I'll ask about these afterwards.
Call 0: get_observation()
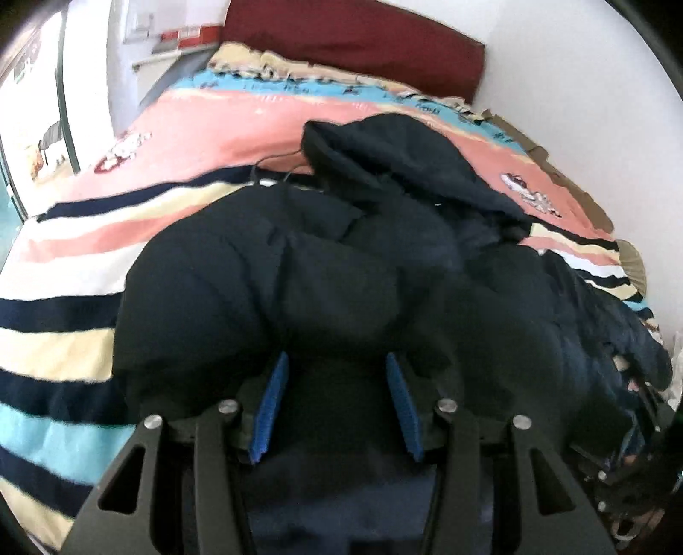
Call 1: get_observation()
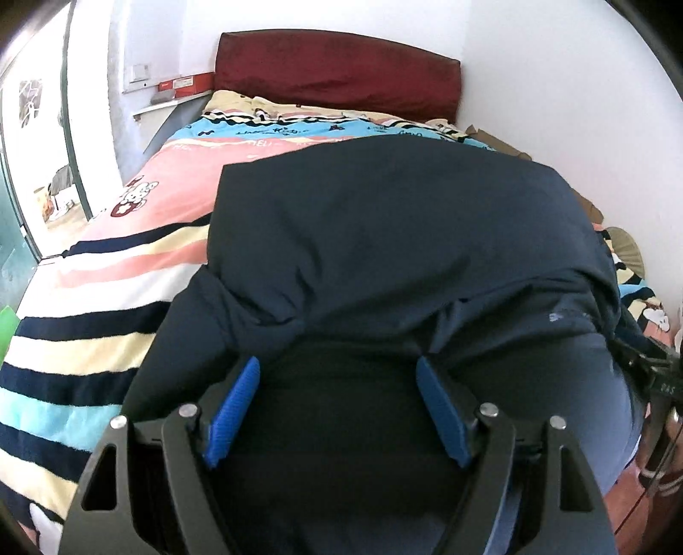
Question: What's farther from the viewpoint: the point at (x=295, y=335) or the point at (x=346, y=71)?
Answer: the point at (x=346, y=71)

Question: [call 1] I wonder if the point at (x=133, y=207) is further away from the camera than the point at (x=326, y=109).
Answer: no

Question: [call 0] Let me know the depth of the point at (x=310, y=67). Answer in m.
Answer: approximately 0.913 m

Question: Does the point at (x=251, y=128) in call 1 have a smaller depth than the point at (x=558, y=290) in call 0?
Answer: no

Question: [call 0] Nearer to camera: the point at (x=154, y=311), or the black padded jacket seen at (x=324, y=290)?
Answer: the point at (x=154, y=311)

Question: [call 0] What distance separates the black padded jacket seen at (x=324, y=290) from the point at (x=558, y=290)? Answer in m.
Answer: approximately 0.298 m

